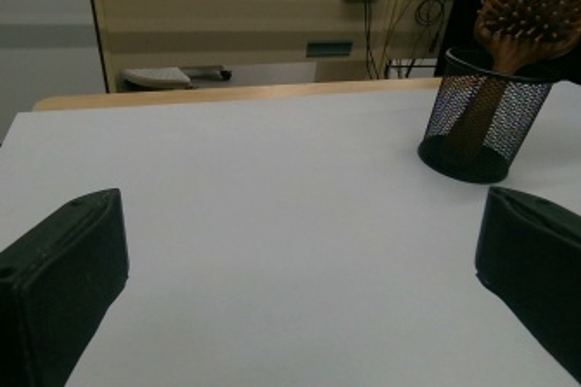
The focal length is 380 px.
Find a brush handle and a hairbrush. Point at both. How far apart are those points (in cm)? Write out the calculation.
Brush handle: pixel (467, 132), depth ≈ 31.9 cm
Hairbrush: pixel (536, 11), depth ≈ 31.1 cm
Difference in the image plane ≈ 11.4 cm
Depth difference = 31.9 − 31.1 = 0.8 cm
Distance = √(difference in the image plane² + depth difference²) = √(11.4² + 0.8²) = 11.4 cm
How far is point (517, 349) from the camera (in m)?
0.199
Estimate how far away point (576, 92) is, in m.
0.572
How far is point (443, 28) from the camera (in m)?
1.704
